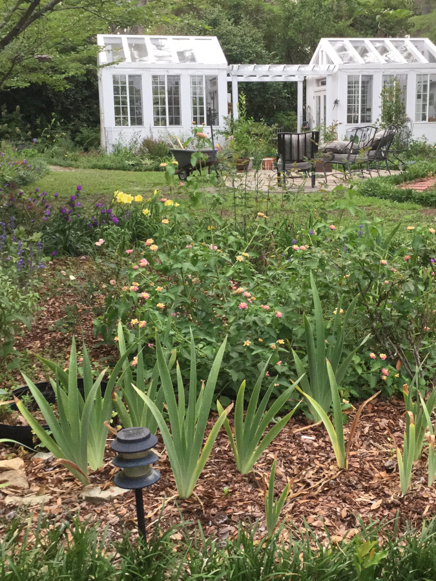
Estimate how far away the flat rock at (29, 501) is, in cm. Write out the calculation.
Edge pixels: (4, 501), (50, 499)
Real size ≈ 15.2 cm
Apparent size = √((50 − 4)² + (501 − 499)²) = 46 px
Focal length ≈ 710 px
Distance = focal length × real size ÷ apparent size = 710 × 15.2 ÷ 46 = 234.6 cm
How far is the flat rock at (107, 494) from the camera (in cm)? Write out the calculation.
Edge pixels: (81, 492), (129, 492)
Real size ≈ 16.1 cm
Apparent size = 129 − 81 = 48 px
Distance = focal length × real size ÷ apparent size = 710 × 16.1 ÷ 48 = 238.1 cm
